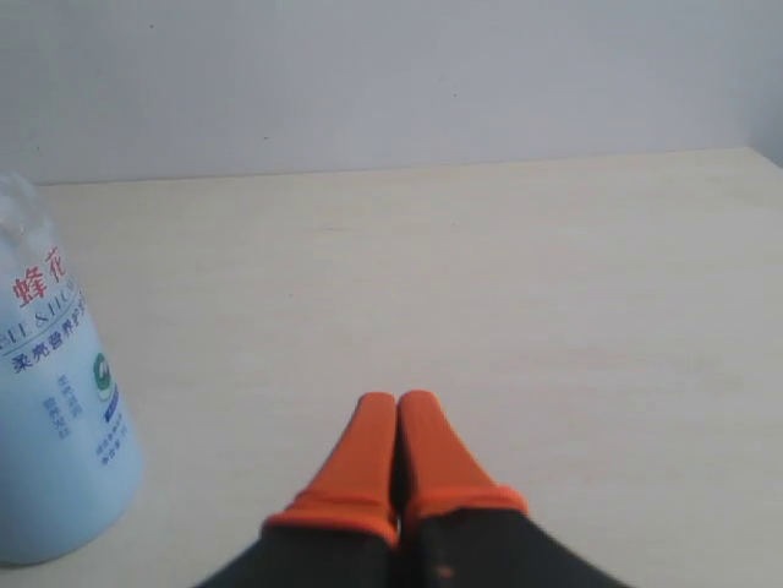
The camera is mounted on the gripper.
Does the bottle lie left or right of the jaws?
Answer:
Left, no doubt.
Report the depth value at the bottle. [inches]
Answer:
About 10.9 inches from the camera.
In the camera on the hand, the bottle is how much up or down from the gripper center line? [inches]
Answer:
Jog 3.9 inches down.
